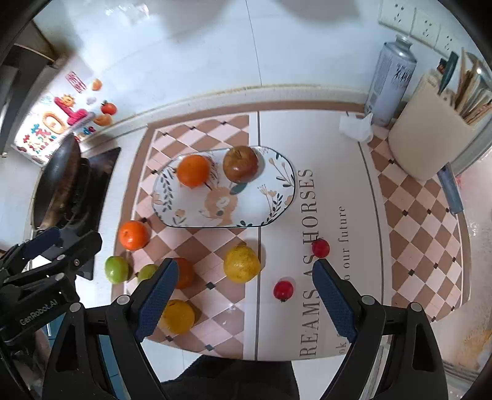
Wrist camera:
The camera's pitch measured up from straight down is 24 degrees.
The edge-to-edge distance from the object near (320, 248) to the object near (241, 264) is 8.7cm.
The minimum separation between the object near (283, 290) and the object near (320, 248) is 5.9cm.
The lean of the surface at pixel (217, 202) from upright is 88 degrees.
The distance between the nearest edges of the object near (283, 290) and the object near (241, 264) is 3.4cm.
